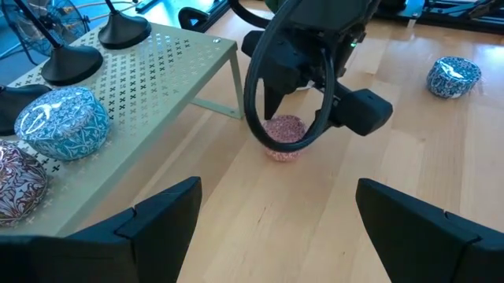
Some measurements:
Question: Approach-axis distance from fingertips to the blue patterned tin near (61, 123), please.
Answer: Around 4 in

Question: Need to align with the blue patterned tin near (61, 123): what's my horizontal and vertical correction?
Answer: 6 in left, 0 in up

